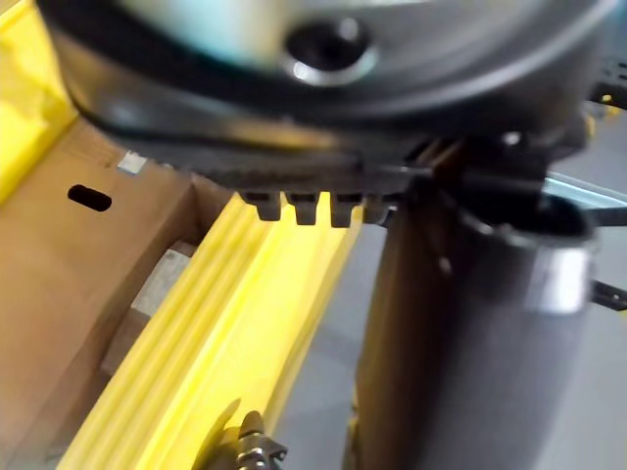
[INFO] point (130, 292) distance from lens: 41.7 cm.
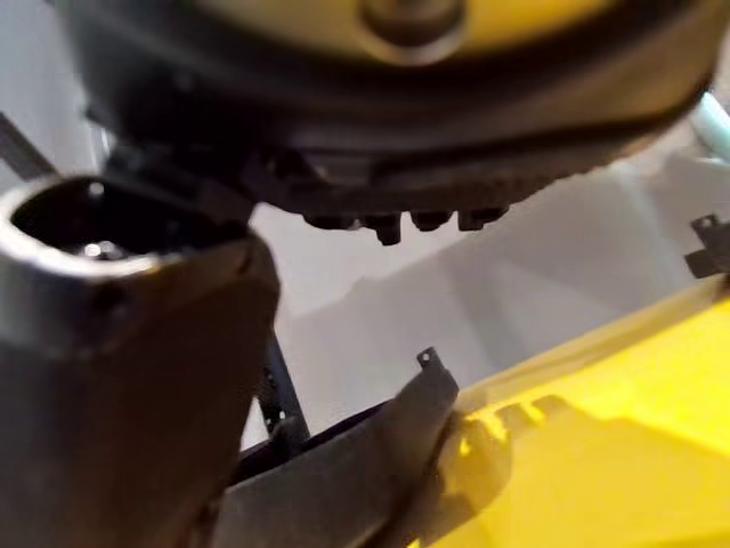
[INFO] point (238, 325) distance from lens: 5.5 cm.
